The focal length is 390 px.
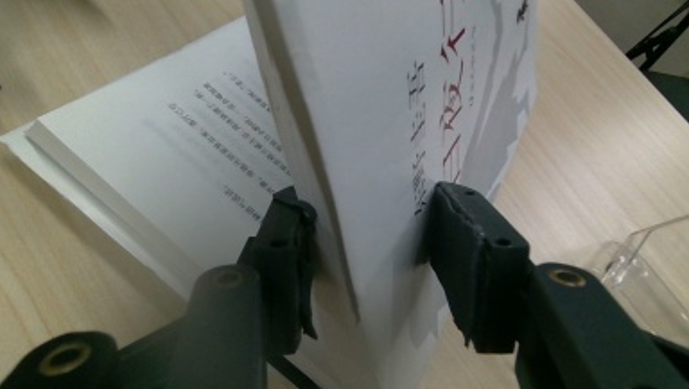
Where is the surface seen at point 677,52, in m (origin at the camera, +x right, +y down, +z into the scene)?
(0.847, -0.361, 0.992)

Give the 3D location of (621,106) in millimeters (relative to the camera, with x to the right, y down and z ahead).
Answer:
(249, -79, 350)

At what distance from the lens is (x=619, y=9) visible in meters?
1.172

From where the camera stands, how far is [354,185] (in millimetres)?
76

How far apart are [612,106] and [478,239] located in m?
0.353

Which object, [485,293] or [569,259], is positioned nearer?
[485,293]

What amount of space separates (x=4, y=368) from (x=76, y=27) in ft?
0.471

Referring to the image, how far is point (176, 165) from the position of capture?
0.149 meters

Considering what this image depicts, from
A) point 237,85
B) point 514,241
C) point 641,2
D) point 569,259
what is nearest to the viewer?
point 514,241

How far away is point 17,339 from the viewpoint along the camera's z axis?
0.121 metres

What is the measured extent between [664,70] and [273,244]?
4.322ft

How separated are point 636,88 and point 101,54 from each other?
44.3 centimetres

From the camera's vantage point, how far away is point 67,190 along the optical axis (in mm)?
140

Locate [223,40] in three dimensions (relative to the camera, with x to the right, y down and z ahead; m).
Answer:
(-0.056, -0.071, 0.179)

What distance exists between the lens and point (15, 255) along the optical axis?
13.0 cm

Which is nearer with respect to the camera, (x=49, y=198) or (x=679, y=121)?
(x=49, y=198)

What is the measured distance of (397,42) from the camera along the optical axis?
0.254 feet

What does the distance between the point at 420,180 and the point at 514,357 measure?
14.0 cm

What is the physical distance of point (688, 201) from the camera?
325 mm

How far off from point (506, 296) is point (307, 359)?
3.58 inches

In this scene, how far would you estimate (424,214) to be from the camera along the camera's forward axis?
0.332 ft

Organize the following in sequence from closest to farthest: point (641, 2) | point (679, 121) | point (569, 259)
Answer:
point (569, 259), point (679, 121), point (641, 2)

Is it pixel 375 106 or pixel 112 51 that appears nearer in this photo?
pixel 375 106
